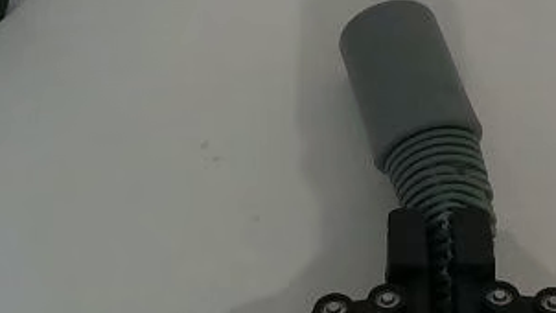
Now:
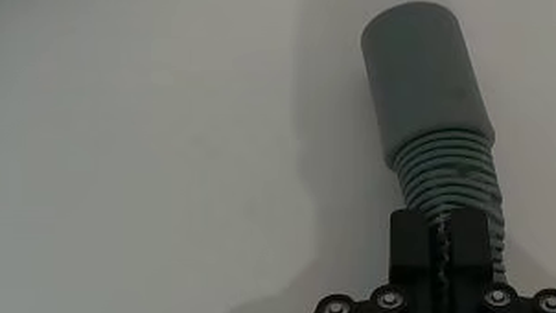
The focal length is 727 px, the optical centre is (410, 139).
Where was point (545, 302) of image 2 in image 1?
[547, 301]
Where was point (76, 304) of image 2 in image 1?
[81, 310]
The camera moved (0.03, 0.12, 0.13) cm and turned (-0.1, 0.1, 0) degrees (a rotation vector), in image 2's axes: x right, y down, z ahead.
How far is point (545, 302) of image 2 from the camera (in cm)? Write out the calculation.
Same point in image 1: (547, 301)
Lens distortion: small
Without the rotation = (547, 301) rotated by (0.1, -0.1, 0) degrees = (546, 300)
Shift in y = 300 - 302 = -2 px, too small to triangulate
Depth: about 14.5 cm
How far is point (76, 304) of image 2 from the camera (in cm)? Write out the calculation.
Same point in image 1: (81, 310)
Lens distortion: small
Without the rotation = (81, 310) rotated by (0.1, -0.1, 0) degrees = (80, 309)
Shift in y = 309 - 304 = 5 px, too small to triangulate
Depth: about 15.7 cm
